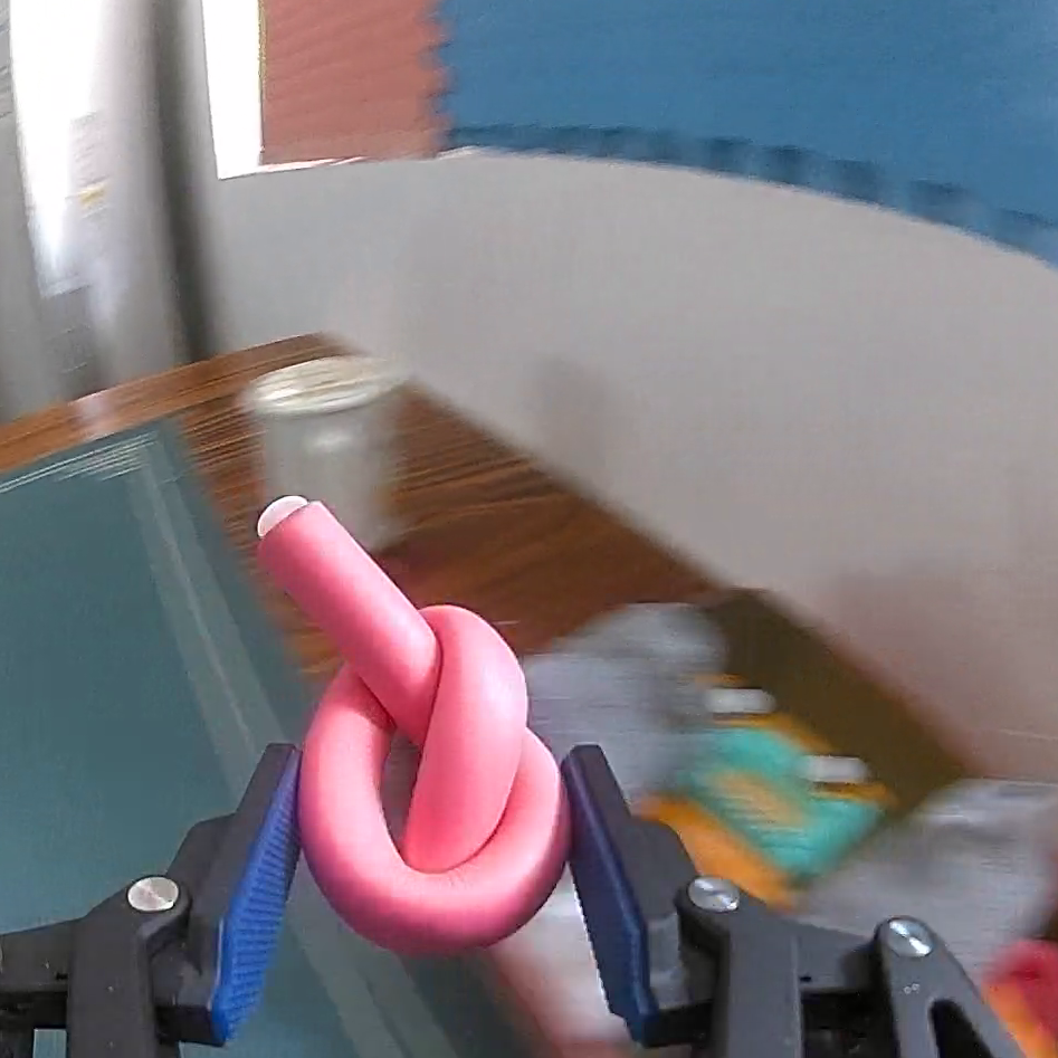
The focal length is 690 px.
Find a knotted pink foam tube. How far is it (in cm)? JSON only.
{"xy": [485, 840], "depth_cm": 10.1}
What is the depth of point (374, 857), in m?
0.097
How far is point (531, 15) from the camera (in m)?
0.370
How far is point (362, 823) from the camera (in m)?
0.101
